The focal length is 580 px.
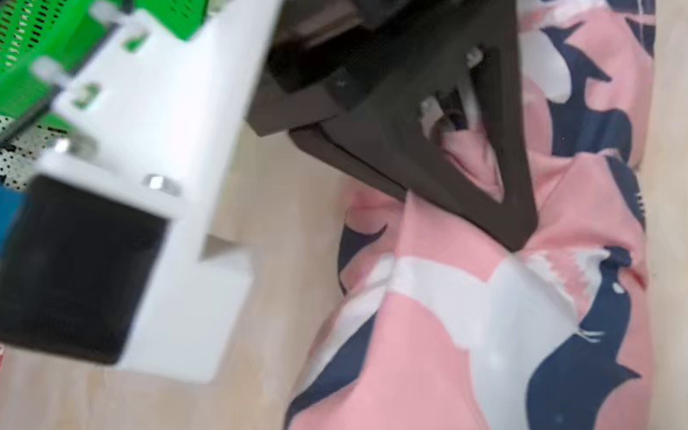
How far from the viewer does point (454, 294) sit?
0.15 metres

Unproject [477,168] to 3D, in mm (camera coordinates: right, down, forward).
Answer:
(42, -13, 176)

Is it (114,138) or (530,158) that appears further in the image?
(530,158)

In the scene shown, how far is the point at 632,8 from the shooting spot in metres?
0.21

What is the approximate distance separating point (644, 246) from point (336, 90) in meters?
0.12

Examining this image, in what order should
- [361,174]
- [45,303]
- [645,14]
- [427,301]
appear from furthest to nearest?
[645,14]
[361,174]
[427,301]
[45,303]

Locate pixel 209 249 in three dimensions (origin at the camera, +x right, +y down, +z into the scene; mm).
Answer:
(-27, 7, 135)

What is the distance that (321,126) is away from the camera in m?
0.16

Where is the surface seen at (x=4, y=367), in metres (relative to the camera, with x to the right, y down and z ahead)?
(-0.299, 0.133, 0.606)

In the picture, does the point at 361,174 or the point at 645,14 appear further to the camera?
the point at 645,14

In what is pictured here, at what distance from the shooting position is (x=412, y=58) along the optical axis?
0.15 m

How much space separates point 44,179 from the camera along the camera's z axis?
120 millimetres

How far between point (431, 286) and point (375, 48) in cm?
5.9

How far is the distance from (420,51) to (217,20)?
0.159 ft

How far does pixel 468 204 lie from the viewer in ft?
0.54

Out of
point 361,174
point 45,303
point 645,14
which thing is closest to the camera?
point 45,303

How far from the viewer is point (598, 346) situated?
158mm

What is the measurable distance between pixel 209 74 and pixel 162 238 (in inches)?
1.34

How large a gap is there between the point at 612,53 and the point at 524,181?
63 mm

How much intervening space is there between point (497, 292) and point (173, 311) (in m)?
0.08

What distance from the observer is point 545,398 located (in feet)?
0.48

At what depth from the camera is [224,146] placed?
13.2cm

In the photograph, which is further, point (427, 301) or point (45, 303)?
point (427, 301)
